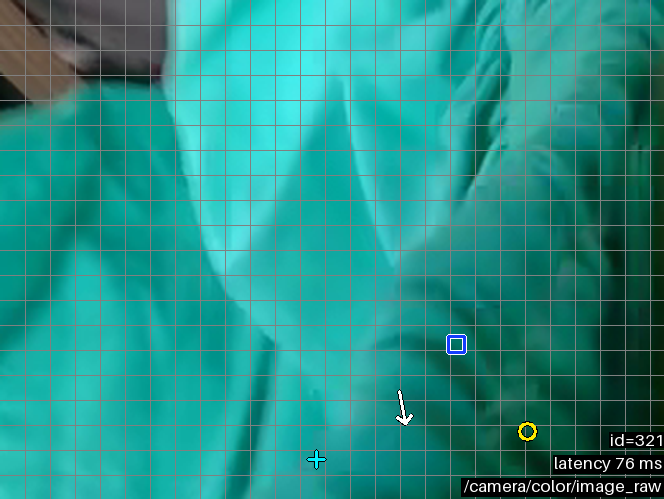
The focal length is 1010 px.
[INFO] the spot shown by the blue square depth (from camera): 3 in
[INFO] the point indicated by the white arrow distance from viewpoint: 3 in
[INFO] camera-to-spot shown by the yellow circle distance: 3 in
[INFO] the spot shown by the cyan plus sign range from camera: 3 in
